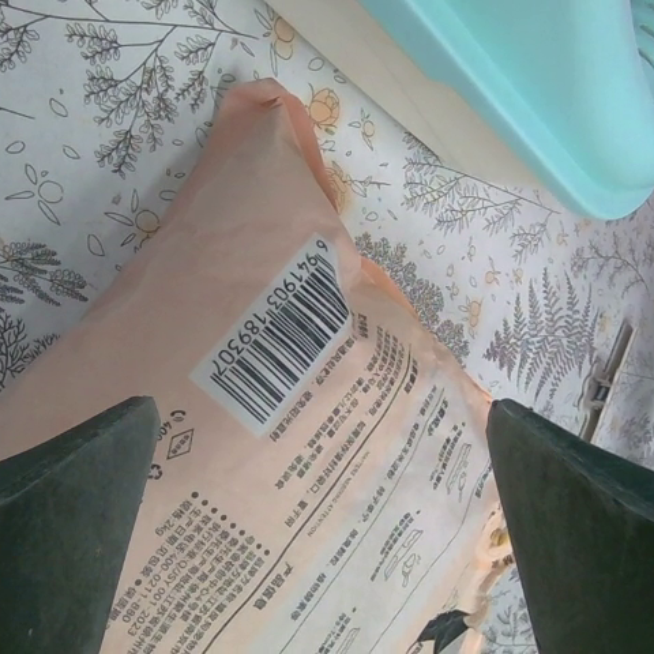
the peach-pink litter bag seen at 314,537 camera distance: 0.206 metres
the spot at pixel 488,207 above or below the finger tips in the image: above
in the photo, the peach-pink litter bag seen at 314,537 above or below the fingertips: below
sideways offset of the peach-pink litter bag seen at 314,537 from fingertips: left 0.004 metres
